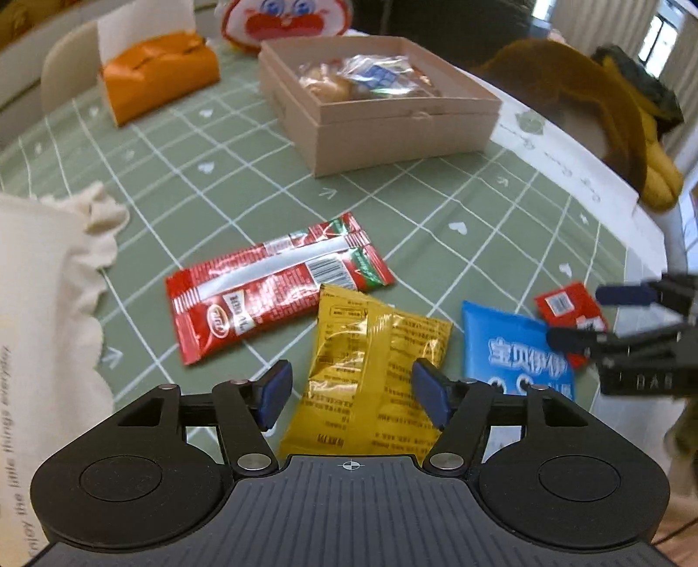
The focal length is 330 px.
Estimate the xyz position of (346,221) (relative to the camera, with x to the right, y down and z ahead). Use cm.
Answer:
(-0.3, -4.8, 23.3)

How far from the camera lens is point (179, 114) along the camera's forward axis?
30.2cm

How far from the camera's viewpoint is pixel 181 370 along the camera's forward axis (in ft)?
0.551

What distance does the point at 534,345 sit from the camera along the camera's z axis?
0.613 feet

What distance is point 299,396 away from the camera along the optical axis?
6.69 inches

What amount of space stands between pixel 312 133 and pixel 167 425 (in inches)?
8.83

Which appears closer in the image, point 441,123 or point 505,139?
point 441,123

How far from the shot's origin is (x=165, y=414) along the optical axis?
0.073 metres

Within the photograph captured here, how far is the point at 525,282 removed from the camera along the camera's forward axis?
0.229 m

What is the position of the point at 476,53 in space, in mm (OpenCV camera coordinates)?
(786, -1453, 1527)

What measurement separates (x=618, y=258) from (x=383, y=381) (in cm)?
31.4

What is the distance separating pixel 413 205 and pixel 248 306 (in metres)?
0.154

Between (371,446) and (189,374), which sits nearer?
(371,446)

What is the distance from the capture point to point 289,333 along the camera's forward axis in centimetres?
18.9

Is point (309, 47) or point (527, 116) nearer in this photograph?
point (309, 47)

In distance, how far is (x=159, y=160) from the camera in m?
0.258

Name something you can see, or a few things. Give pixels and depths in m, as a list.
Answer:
- yellow packet [374, 371]: 0.145 m

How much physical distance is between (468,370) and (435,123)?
0.212 meters
